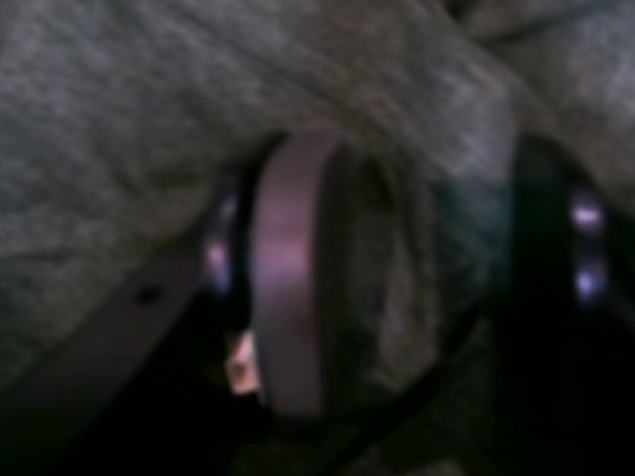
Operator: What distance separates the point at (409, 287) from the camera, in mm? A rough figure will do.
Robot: ~102 millimeters
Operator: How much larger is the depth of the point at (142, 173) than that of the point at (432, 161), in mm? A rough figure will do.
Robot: ~22 millimeters
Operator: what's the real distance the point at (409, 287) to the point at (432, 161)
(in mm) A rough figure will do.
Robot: ~19 millimeters
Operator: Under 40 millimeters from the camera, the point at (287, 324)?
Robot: No
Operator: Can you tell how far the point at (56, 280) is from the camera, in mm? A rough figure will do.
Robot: ~135 millimeters
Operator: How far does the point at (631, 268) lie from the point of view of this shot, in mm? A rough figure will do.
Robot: ~80 millimeters
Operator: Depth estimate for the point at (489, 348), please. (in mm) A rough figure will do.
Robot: ~102 millimeters
